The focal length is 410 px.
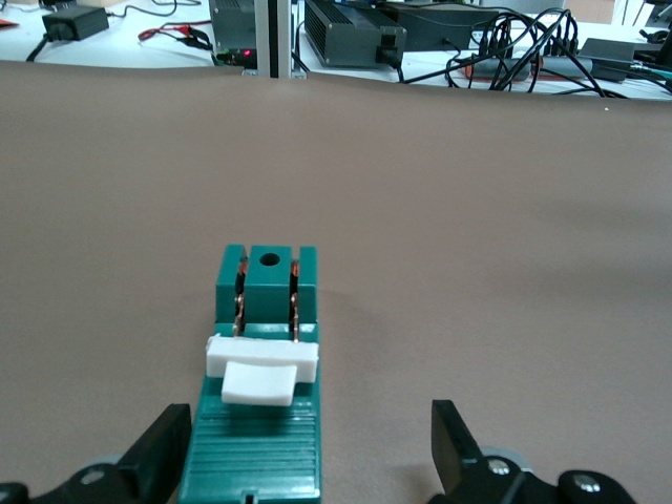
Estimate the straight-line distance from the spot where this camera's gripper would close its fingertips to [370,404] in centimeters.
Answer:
2.5

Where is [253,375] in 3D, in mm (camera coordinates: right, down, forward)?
(-28, 39, 133)

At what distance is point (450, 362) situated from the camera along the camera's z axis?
19.3cm

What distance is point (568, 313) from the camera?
8.87 inches

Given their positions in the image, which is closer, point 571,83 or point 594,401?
point 594,401

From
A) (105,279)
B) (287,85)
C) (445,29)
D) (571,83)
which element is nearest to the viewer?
(105,279)

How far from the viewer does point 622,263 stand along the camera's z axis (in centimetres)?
26.4

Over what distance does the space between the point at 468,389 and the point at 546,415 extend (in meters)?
0.034

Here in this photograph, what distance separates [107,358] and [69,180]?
0.581 feet

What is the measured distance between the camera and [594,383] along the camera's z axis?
19.0 centimetres

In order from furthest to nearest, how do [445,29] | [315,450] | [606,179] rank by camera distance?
[445,29]
[606,179]
[315,450]

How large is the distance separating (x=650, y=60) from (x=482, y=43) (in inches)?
15.11

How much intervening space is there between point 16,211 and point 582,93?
68.9 centimetres

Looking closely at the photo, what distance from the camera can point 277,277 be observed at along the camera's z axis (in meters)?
0.163

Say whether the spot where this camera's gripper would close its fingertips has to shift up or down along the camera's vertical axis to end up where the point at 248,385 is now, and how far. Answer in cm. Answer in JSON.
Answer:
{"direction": "up", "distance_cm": 2.1}

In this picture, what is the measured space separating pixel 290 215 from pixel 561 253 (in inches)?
7.19

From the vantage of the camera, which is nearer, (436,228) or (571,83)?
(436,228)

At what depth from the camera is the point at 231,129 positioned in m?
0.380

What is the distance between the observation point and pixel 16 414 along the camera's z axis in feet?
0.522

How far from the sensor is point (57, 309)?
0.201 metres

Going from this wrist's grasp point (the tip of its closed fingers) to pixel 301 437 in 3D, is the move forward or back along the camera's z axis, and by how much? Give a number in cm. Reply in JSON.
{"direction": "back", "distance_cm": 3.4}

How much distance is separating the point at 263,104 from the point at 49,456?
0.371 meters

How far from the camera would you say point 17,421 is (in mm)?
157

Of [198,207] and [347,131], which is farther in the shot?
[347,131]

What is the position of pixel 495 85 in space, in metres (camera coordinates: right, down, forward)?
(0.227, -0.249, 0.588)

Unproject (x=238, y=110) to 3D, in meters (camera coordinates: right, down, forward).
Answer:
(-0.103, -0.149, 0.414)

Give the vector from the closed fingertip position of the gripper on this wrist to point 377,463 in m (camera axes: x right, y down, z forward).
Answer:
(0.025, 0.017, -0.010)
